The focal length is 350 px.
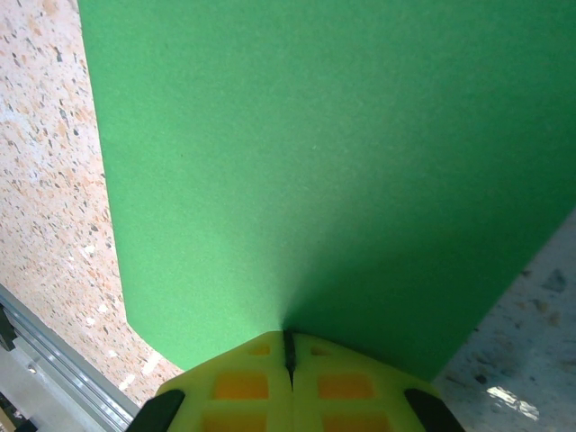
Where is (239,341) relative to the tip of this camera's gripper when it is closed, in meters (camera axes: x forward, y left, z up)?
(0.015, 0.017, -0.003)

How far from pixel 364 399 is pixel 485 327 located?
2.4 centimetres

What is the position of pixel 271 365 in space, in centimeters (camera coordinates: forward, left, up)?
(7.1, 0.4, -3.0)

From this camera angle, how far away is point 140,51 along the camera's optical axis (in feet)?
0.245

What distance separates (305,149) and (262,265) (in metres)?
0.033

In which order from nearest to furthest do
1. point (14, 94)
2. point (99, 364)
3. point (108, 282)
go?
point (14, 94) < point (108, 282) < point (99, 364)

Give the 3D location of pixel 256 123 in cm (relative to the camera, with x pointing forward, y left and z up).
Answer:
(6.7, 0.6, 1.8)

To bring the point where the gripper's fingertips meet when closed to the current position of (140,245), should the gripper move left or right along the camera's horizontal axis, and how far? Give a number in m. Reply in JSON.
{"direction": "left", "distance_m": 0.049}

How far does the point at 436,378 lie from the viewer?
72mm

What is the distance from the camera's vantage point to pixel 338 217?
6.6cm

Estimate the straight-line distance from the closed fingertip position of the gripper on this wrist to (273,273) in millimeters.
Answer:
24

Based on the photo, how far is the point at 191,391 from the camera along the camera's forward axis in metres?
0.062

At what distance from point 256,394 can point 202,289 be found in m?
0.042

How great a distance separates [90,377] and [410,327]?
9.82 inches

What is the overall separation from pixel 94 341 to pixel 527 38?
0.734 ft

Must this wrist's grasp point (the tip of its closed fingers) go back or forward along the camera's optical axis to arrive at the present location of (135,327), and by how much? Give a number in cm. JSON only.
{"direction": "forward", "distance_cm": 5.6}

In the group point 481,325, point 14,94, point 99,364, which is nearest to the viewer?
point 481,325

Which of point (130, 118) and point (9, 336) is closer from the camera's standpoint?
point (130, 118)

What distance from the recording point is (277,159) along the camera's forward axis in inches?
2.67

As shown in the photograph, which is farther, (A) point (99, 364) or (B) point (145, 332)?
(A) point (99, 364)

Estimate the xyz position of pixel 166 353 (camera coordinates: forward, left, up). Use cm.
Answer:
(14.3, 5.0, -5.5)

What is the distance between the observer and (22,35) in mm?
95

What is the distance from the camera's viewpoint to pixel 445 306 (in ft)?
0.204

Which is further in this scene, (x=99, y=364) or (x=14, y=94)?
(x=99, y=364)

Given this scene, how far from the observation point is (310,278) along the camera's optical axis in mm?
77

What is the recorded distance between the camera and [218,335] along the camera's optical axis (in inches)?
4.46

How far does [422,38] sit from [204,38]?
1.53 inches
